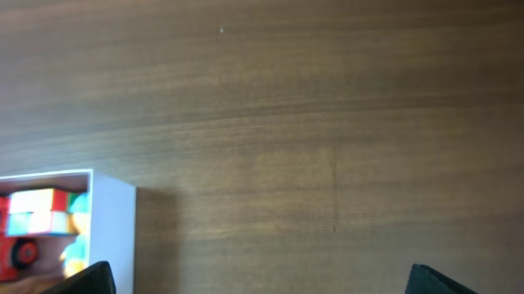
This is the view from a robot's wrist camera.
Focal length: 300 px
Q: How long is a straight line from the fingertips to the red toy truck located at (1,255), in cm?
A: 36.9
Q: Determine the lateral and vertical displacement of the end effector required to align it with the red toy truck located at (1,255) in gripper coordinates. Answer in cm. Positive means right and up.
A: -28.4, -15.1
